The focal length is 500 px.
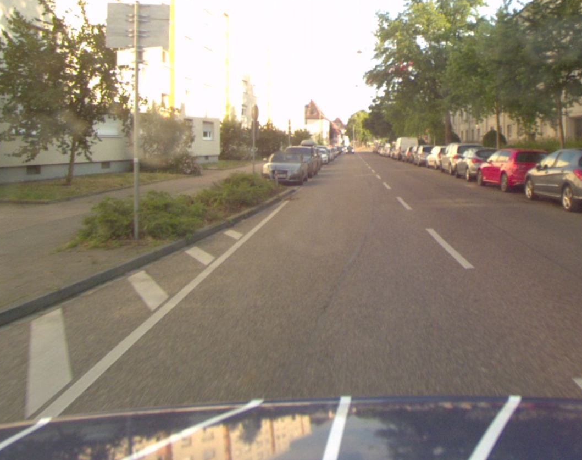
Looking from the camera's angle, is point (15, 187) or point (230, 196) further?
point (15, 187)

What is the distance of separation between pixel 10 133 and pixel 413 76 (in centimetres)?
4074

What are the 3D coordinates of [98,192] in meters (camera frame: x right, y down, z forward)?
(-6.15, -1.32, 17.20)

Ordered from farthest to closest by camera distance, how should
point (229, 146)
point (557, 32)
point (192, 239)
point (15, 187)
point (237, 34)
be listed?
point (237, 34)
point (229, 146)
point (557, 32)
point (15, 187)
point (192, 239)

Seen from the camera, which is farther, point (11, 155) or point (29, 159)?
point (11, 155)

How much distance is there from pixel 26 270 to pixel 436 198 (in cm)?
1133

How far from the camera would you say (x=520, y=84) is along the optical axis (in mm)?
23076

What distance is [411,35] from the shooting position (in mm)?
45834

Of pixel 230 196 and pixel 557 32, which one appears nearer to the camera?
pixel 230 196

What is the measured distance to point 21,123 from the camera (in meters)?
15.0

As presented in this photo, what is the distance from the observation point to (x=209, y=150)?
37.6 metres

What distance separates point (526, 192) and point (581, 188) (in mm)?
3452

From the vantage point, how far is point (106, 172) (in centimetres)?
2468

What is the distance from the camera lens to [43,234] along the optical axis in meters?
10.1

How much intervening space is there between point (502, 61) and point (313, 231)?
52.7ft

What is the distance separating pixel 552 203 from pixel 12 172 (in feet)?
58.3

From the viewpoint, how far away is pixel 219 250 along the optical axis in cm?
880

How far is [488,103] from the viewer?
29.7 meters

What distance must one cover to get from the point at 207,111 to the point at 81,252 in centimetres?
2971

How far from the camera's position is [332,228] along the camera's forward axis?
33.3 ft

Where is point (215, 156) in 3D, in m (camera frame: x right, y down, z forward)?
(-5.60, -5.83, 39.49)

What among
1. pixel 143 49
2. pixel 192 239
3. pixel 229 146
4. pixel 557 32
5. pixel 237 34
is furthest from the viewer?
pixel 237 34

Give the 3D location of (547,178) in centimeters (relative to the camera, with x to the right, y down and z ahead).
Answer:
(658, -129, 1204)
